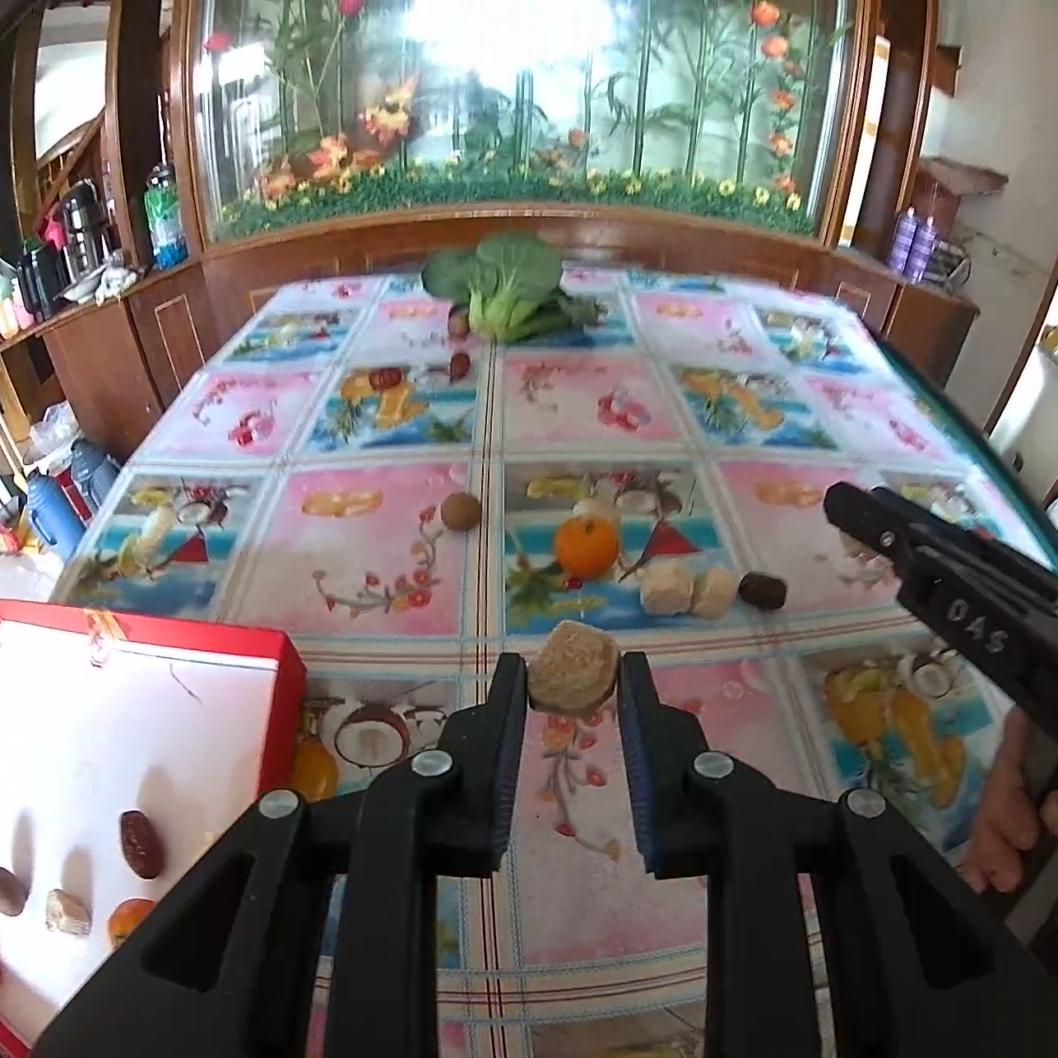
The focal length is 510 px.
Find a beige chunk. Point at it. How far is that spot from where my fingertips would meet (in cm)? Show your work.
Where the fingertips would meet: at (567, 674), depth ≈ 13.1 cm
Beige chunk: at (571, 674), depth ≈ 11.6 cm
Forward = object depth − fingertip depth = 11.6 − 13.1 = -1.5 cm
Right of the fingertips ≈ 0.1 cm
Down from the fingertips ≈ -0.4 cm
Distance = √(forward² + right² + down²) = √((-1.5)² + 0.1² + (-0.4)²) = 1.6 cm
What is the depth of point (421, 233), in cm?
103.5
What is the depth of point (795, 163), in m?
1.047
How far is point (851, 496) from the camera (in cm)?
17.4
